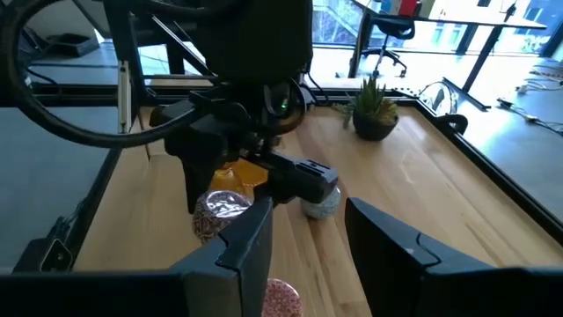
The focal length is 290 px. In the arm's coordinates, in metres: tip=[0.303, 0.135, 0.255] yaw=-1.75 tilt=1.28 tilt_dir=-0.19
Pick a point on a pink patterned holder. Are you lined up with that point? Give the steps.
Pink patterned holder: at (282, 300)
Going straight down, the gripper lands: below the picture
Error right in the picture ≈ -0.008 m
Error up in the picture ≈ 0.055 m
Picture right, in the arm's axes = (cos(yaw), sin(yaw)) = (cos(-1.75), sin(-1.75)) = (-0.178, -0.984)
Picture up, in the arm's axes = (-sin(yaw), cos(yaw)) = (0.984, -0.178)
Move = error right · picture right + error up · picture up = -0.008 · (-0.178, -0.984) + 0.055 · (0.984, -0.178) = (0.056, -0.002) m
Target = tip + move = (0.303, 0.135) + (0.056, -0.002) = (0.359, 0.133) m
Length of the move = √(0.056² + (-0.002)²) = 0.056 m
Lined up (within 0.02 m)? 0.056 ≥ 0.02, so no
